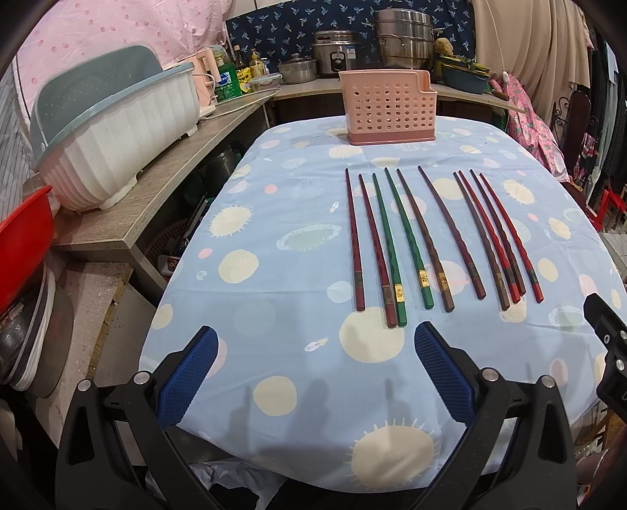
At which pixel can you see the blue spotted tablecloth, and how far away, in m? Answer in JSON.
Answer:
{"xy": [274, 297], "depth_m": 0.229}

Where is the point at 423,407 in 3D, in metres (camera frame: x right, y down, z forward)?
(0.081, 0.114, 0.139)

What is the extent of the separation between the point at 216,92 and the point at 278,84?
0.285m

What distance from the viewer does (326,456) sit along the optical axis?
0.127 m

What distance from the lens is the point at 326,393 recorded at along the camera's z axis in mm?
162

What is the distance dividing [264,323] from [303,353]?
0.049 m

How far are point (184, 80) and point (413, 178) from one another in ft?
1.719

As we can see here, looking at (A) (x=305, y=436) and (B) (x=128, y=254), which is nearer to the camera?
(A) (x=305, y=436)

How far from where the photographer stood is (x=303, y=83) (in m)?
0.916

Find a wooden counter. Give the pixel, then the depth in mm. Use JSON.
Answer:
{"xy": [165, 188], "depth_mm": 305}

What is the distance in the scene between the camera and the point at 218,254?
0.921 ft

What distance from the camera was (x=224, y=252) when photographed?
0.923ft

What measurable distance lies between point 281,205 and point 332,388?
24.1 centimetres

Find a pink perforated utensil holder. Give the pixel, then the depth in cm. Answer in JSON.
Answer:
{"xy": [388, 107], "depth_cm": 37.1}

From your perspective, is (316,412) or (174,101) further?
(174,101)

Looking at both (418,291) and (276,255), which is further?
(276,255)

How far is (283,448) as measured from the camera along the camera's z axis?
5.30 inches

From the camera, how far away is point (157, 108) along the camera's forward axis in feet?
1.101

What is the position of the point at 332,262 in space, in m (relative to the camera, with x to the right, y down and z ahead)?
(0.018, 0.008, 0.247)

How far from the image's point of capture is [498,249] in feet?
0.702
